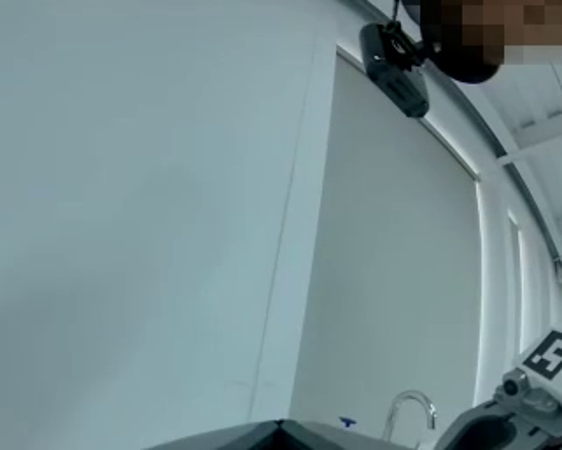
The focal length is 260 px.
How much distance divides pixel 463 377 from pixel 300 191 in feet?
4.438

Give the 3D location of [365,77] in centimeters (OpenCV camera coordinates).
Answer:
(40.8, -74.8, 128.0)

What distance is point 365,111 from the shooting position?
118.0 centimetres

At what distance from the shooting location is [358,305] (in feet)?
2.768

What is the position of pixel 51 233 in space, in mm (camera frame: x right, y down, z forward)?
(-387, -7, 373)

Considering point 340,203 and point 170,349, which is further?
point 340,203

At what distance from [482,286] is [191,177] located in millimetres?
1785

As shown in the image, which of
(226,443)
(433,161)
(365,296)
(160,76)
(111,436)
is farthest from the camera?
(433,161)

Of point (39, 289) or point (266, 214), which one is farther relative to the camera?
point (266, 214)

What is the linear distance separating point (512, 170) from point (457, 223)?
1.105m

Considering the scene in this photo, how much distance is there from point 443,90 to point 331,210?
1.201 metres

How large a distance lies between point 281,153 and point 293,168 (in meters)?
0.049

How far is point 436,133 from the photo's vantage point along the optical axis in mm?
1502

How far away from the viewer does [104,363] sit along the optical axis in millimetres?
347

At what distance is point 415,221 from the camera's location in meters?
1.150

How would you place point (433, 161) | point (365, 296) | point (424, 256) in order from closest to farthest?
point (365, 296), point (424, 256), point (433, 161)

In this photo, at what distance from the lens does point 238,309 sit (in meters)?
0.496

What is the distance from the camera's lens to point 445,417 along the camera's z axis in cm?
95.5

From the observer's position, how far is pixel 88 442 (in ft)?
0.920

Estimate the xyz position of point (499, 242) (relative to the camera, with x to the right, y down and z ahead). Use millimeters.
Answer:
(1451, 39, 1491)

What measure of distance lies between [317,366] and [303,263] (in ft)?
1.143

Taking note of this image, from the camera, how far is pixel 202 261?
49.1 cm

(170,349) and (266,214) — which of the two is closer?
(170,349)
